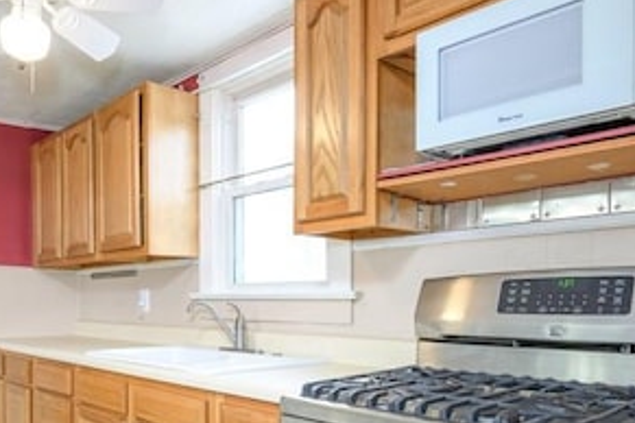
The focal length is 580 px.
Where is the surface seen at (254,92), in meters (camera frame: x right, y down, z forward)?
(-0.32, -0.54, 2.75)

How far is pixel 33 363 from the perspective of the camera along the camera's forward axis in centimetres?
251

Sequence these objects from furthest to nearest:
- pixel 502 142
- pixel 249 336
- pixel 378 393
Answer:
pixel 249 336 > pixel 502 142 > pixel 378 393

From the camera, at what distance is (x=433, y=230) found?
199 centimetres

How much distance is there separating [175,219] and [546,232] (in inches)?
61.6

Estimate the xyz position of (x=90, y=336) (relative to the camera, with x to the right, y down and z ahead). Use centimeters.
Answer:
(-144, 79, 338)

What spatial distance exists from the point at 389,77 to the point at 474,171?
43 centimetres

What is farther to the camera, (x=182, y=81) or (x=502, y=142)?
(x=182, y=81)

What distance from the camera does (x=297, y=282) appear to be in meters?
2.43

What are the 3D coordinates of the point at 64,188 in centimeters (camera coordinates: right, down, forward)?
(-145, -14, 309)

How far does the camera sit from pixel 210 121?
281cm

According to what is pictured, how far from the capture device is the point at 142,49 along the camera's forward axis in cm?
262

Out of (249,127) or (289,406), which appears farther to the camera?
(249,127)

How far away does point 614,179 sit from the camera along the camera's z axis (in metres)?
1.70

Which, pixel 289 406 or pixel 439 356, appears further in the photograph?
pixel 439 356

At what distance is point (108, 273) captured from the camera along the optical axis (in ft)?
11.0

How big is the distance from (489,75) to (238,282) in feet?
5.00

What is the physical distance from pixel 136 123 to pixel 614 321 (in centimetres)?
203

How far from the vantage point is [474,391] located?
4.56 ft

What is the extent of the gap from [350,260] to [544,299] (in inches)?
28.1

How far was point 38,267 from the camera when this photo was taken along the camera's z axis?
336 cm

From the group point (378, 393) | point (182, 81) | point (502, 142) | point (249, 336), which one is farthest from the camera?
point (182, 81)

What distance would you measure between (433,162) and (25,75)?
6.99 ft
